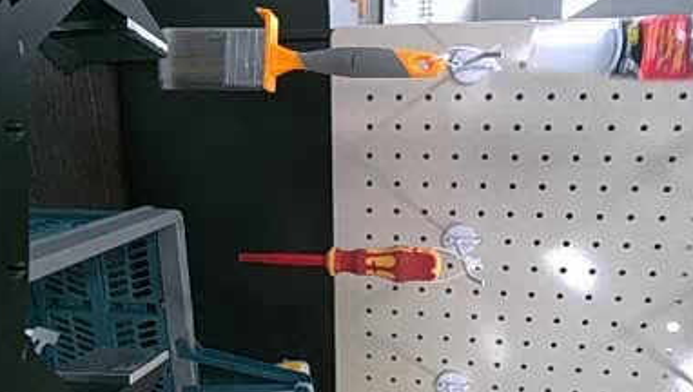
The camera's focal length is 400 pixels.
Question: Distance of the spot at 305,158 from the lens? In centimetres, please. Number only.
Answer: 43.8

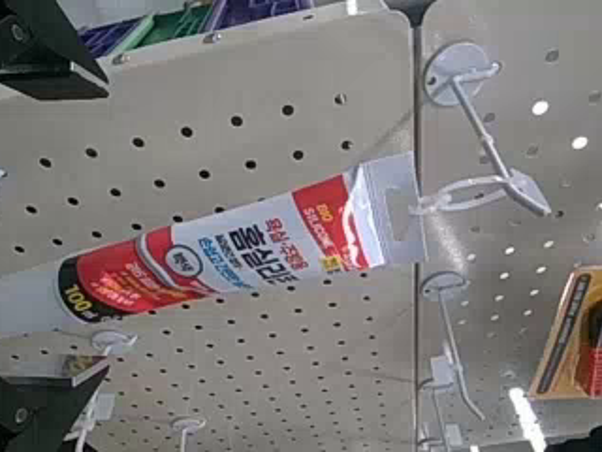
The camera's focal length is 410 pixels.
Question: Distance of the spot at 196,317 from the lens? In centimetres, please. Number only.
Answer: 33.8

